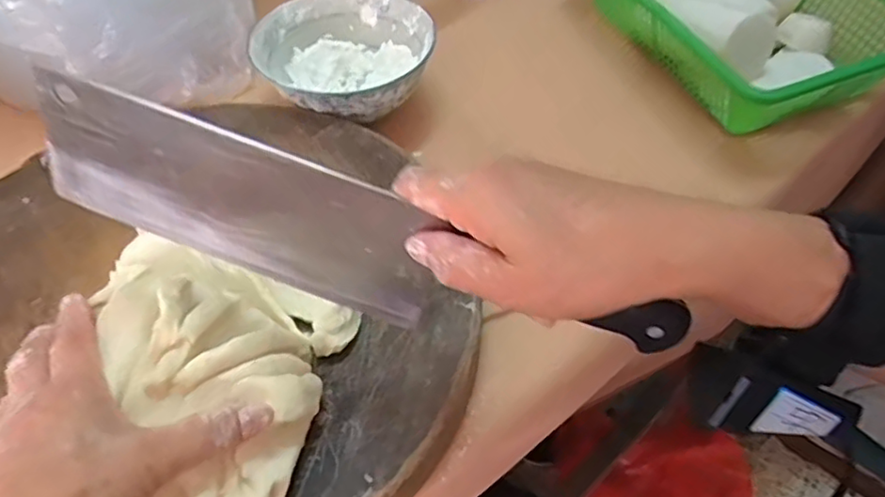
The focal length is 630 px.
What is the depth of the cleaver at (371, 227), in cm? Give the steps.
Endpoints: (41, 107), (677, 346)
Actual size ≈ 31.1 cm
Size in the image = √((677 − 41)² + (346 − 107)²) = 679 px
Distance from the camera = focal length × actual size / size in the image = 630 × 31.1 / 679 = 28.9 cm
